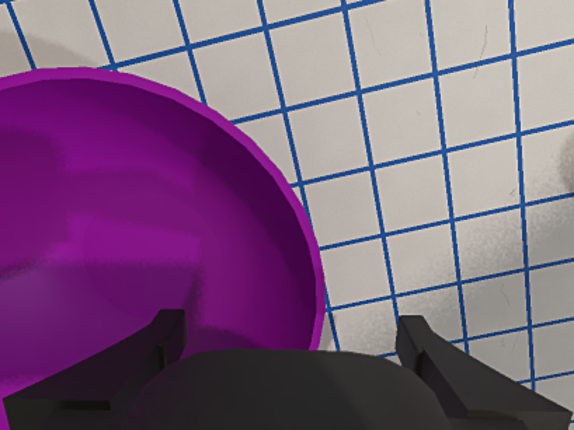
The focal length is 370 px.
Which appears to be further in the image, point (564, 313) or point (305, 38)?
point (564, 313)

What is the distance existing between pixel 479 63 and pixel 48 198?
17.6 cm

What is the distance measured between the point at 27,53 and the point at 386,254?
164 mm

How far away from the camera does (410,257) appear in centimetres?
16.4

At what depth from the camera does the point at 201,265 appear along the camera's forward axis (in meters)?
0.16

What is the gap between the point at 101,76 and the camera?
0.11 meters

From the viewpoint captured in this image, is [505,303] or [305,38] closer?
[305,38]

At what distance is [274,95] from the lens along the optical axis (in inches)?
5.91

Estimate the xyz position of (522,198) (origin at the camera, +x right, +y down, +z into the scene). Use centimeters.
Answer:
(10.0, -0.7, 15.7)

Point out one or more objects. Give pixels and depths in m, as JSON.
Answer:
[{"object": "bowl", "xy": [107, 231], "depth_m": 0.161}]

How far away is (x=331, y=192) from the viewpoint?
0.520 feet

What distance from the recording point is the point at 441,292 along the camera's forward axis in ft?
0.55

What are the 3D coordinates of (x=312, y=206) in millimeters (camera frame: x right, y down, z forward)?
(11, -3, 160)

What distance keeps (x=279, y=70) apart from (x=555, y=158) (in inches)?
4.64

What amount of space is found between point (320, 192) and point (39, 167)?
0.11 meters

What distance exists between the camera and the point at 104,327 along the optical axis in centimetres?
17.0

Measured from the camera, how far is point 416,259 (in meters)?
0.17
